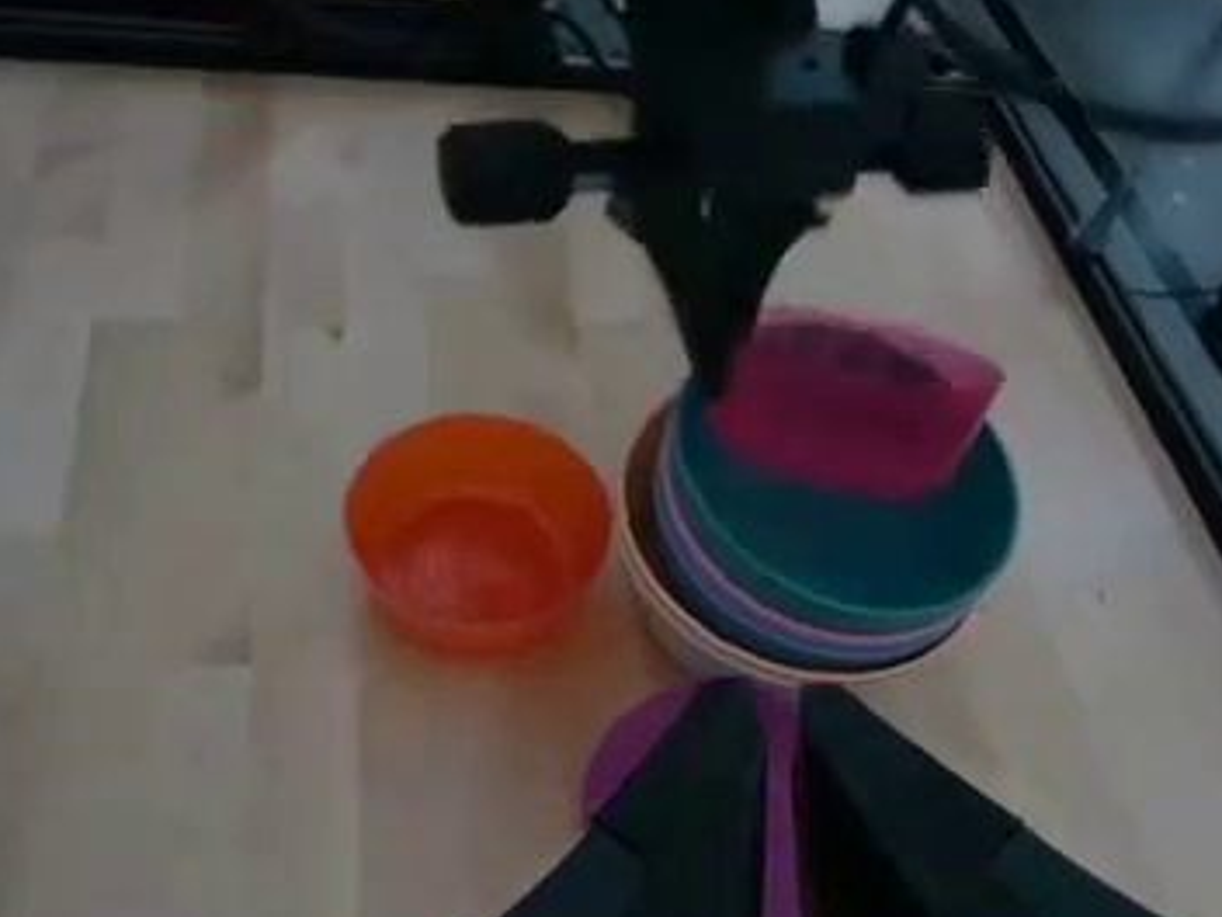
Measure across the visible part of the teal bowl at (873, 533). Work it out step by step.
Physical size ≈ 14.2 cm
Edge pixels: (678, 493), (1011, 544)
Size in pixels = √((1011 - 678)² + (544 - 493)²) = 337 px
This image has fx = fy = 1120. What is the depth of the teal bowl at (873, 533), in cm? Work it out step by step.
Distance = focal length × physical size / size in pixels = 1120 × 14.2 / 337 = 47.2 cm
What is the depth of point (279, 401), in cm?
58.4
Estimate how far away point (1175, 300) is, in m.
2.039
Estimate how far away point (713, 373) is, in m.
0.435
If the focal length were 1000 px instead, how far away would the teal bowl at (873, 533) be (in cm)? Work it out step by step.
Distance = focal length × physical size / size in pixels = 1000 × 14.2 / 337 = 42.1 cm
